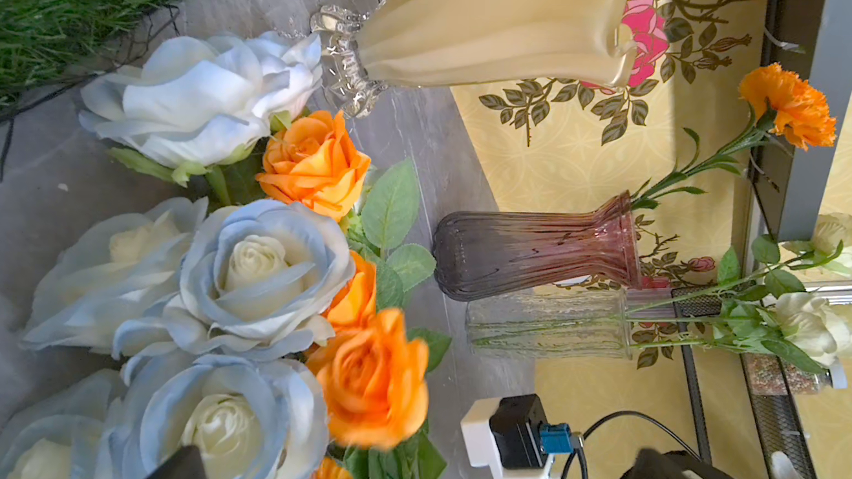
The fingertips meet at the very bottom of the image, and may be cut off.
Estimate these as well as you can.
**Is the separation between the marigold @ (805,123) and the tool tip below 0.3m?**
no

